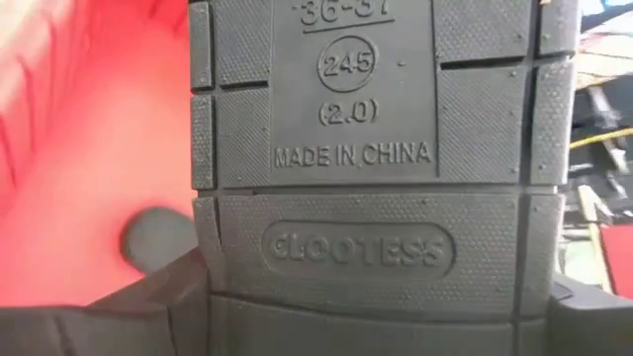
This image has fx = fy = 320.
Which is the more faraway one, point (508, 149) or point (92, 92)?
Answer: Point (92, 92).
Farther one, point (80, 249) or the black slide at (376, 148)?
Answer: Point (80, 249).
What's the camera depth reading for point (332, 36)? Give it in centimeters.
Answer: 7.0 cm.
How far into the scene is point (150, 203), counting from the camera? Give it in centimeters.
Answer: 37.8 cm.
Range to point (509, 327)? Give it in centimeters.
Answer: 6.2 cm.
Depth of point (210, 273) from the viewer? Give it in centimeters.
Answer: 7.4 cm.
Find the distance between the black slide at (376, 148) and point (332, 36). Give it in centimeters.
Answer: 2.7 cm.
